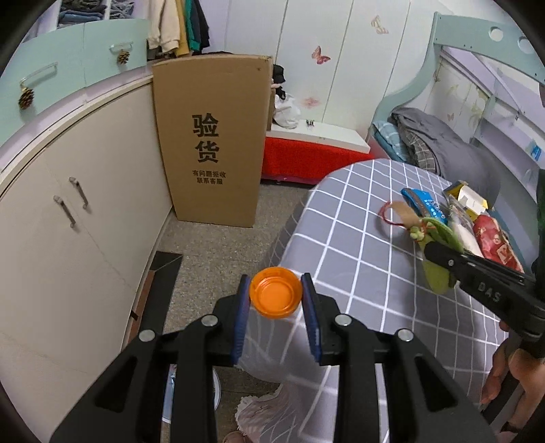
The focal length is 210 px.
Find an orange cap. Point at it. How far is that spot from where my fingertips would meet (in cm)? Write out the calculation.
Where the fingertips would meet: pixel (273, 282), depth ≈ 13.1 cm
Orange cap: pixel (275, 295), depth ≈ 11.1 cm
Ahead = object depth − fingertip depth = 11.1 − 13.1 = -2.0 cm
Right of the fingertips ≈ 0.1 cm
Down from the fingertips ≈ 0.3 cm
Straight-line distance = √(ahead² + right² + down²) = √((-2.0)² + 0.1² + 0.3²) = 2.0 cm
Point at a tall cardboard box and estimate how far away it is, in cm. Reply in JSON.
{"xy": [211, 143], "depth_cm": 76.5}
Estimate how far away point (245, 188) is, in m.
0.944
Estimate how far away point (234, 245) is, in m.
1.039
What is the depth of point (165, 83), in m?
0.551
